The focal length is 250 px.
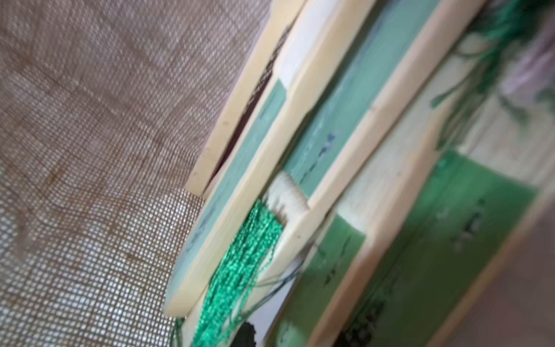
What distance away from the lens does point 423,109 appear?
0.225 ft

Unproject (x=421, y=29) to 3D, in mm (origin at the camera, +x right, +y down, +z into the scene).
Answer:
(37, -34, 64)

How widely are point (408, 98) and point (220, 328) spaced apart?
4.02 inches

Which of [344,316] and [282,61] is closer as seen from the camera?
[344,316]

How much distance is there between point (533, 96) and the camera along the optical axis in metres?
0.058

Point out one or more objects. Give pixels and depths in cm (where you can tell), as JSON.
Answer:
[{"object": "green tassel", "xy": [230, 264]}, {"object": "folding fans", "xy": [323, 129], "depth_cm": 8.7}]

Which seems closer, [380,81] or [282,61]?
[380,81]

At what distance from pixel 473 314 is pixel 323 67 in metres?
0.089

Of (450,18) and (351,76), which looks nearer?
(450,18)

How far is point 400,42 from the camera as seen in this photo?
6.9cm

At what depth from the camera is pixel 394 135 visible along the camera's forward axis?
0.073 meters

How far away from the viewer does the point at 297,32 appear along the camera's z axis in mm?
99

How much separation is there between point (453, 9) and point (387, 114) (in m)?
0.026

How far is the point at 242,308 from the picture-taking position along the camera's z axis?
94 millimetres

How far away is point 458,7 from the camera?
0.200 ft

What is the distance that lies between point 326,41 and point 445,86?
0.127 ft

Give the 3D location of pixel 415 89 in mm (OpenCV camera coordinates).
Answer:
(38, -21, 69)

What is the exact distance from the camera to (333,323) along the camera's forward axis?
0.073 metres
